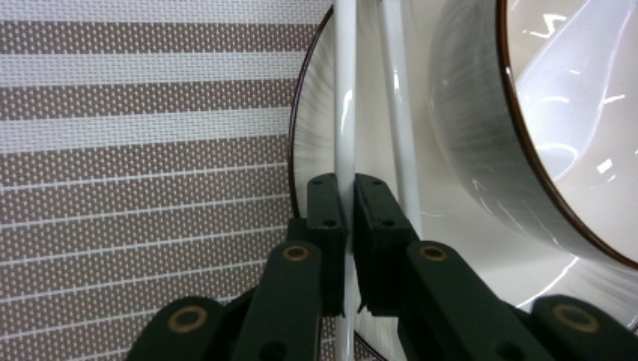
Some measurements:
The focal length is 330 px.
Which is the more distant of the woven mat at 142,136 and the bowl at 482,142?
the woven mat
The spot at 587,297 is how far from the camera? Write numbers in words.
six inches
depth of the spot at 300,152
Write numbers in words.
four inches
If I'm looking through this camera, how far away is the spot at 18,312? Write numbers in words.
four inches
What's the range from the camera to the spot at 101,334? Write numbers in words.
five inches
